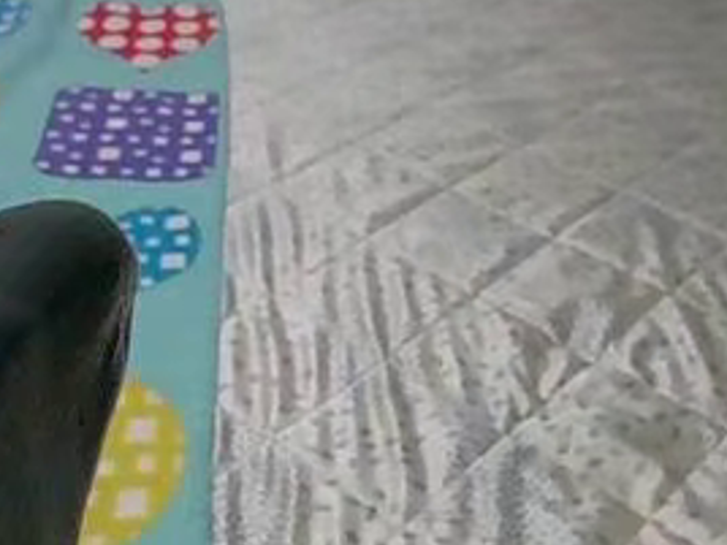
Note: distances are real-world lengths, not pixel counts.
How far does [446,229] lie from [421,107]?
176mm

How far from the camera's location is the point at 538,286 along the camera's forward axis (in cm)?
74.7

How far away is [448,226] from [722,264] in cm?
20.0

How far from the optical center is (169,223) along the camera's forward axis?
764mm

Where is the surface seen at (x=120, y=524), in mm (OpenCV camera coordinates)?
(-120, 124, 561)

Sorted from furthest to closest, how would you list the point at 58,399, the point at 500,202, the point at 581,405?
the point at 500,202, the point at 581,405, the point at 58,399

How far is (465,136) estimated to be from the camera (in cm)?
90.0

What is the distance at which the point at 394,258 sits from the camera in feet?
2.490

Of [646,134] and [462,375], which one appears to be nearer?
[462,375]

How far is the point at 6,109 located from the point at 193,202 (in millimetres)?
188

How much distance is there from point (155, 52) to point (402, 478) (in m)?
0.509

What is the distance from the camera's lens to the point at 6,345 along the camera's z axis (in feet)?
0.249

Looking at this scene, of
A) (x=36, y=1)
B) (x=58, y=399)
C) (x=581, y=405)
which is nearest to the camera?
(x=58, y=399)

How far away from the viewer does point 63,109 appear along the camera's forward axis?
86.7 cm

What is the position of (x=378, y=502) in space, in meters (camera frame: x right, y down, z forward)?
(0.008, 0.120, 0.589)

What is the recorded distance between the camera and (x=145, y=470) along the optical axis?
1.932 ft

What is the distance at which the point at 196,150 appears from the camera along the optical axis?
0.844 meters

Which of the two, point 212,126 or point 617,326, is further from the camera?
point 212,126

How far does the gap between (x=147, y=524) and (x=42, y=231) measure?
49.6 cm

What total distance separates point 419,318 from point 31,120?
35.3 centimetres

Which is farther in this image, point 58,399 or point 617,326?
point 617,326

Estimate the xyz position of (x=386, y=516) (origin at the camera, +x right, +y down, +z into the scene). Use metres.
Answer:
(0.012, 0.126, 0.583)

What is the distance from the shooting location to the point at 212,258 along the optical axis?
0.739 meters
